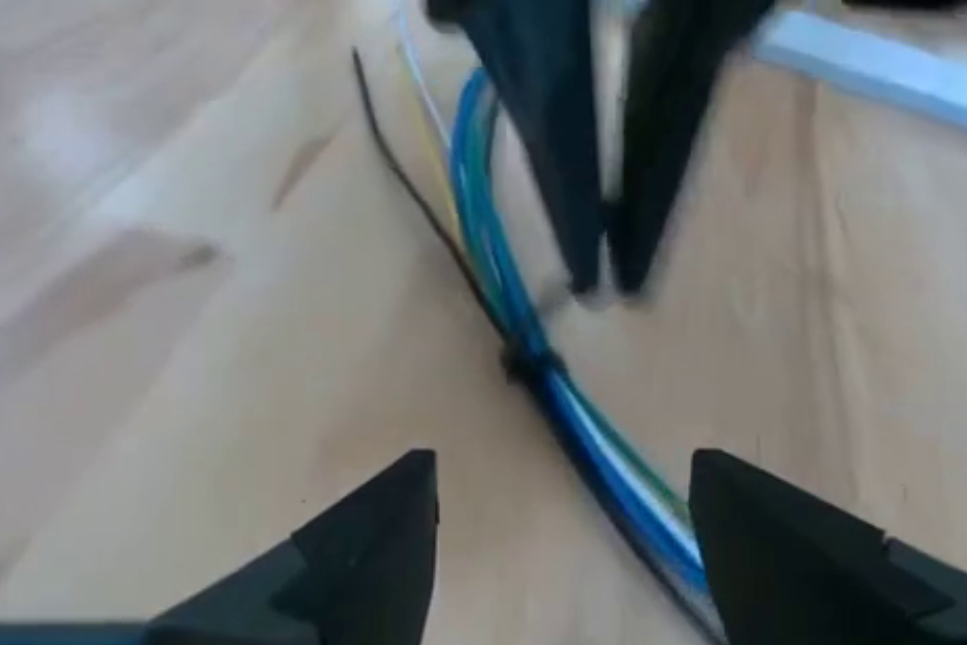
TCP line-up move for the long white strip at (867,63): 16.9 cm right, then 8.2 cm up
remaining stroke from the fingertips to the long white strip at (867,63): 27.4 cm
